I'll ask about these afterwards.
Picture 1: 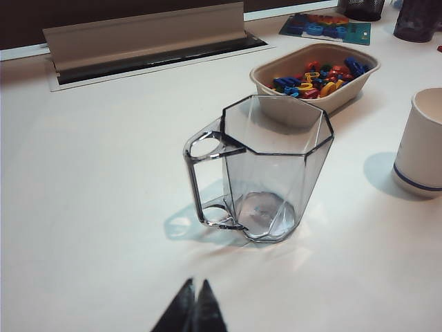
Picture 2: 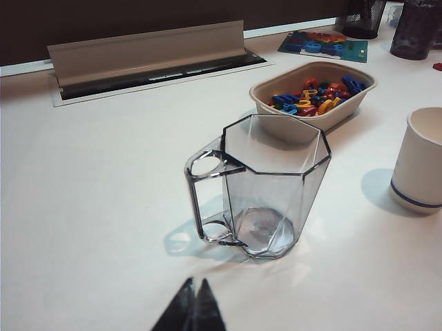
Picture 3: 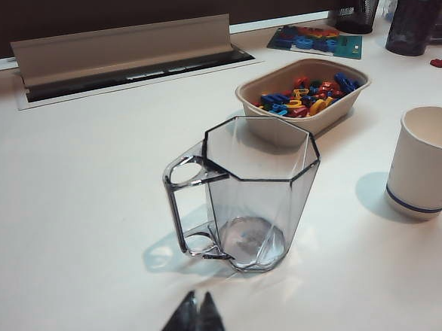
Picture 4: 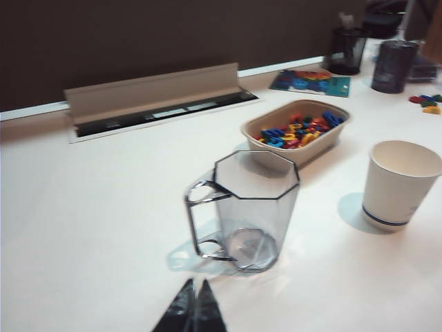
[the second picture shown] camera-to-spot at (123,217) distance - 0.305 metres.
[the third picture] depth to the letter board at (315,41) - 0.672 metres.
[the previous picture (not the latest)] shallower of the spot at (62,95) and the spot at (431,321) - The spot at (431,321).
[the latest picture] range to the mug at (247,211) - 0.265 metres.
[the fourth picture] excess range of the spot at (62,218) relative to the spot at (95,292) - 0.084 metres.
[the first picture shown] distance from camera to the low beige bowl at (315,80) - 0.441 metres.
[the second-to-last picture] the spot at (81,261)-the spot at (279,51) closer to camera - The spot at (81,261).
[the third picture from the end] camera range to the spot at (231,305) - 0.238 metres.
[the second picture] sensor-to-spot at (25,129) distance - 0.422 metres.
